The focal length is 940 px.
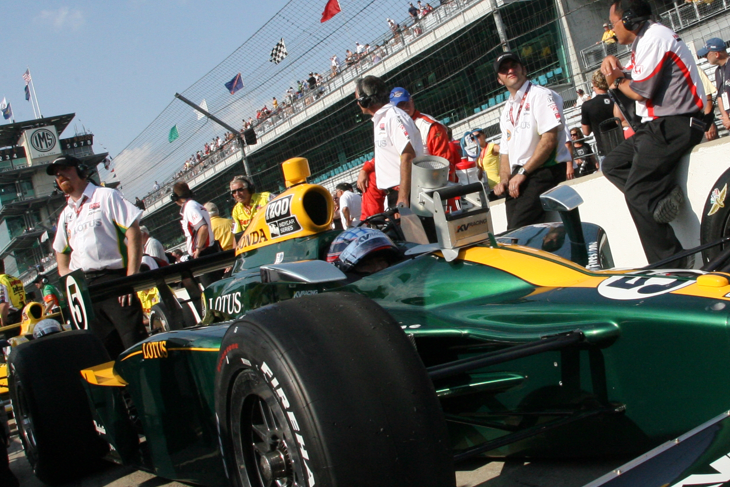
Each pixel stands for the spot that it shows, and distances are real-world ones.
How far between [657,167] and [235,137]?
1199cm

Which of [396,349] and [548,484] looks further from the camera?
[548,484]

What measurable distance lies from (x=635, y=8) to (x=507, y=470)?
2.83 m

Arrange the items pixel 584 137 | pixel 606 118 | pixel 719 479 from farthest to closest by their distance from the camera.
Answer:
pixel 584 137 → pixel 606 118 → pixel 719 479

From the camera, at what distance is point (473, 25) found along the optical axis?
770 inches

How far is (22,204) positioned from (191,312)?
238ft

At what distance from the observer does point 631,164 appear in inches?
202

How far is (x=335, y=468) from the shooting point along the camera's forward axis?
78.2 inches

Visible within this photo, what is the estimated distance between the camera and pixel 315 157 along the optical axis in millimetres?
23213

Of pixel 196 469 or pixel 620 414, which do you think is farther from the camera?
pixel 196 469

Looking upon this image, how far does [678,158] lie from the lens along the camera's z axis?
466cm

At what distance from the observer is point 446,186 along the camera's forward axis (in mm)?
3020

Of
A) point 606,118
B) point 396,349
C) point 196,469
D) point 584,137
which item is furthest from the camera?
point 584,137

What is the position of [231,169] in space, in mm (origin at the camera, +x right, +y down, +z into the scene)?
(-4217, -2405, 30950)

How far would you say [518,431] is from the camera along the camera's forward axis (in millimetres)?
2350

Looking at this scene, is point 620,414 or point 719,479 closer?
point 719,479

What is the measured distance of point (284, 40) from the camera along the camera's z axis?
1440 cm

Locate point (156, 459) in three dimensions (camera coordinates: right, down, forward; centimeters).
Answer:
(-78, 81, 374)

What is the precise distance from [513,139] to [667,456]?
407 centimetres

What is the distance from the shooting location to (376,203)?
650cm

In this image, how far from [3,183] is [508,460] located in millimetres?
76506

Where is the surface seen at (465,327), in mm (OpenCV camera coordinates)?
(286, 236, 2639)

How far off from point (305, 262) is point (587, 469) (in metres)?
1.10
